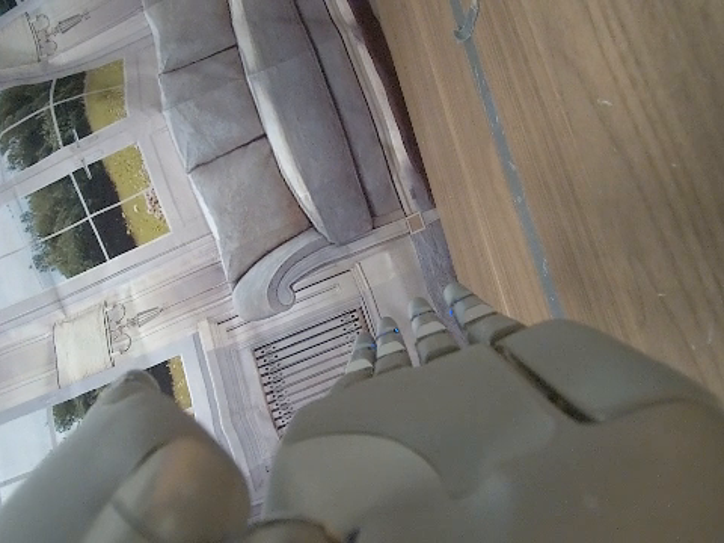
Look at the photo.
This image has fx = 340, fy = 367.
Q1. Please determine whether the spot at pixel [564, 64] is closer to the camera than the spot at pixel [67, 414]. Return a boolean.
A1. True

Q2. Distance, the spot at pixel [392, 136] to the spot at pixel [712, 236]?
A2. Around 46.2 centimetres.

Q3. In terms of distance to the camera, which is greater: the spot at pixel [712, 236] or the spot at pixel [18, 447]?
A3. The spot at pixel [18, 447].

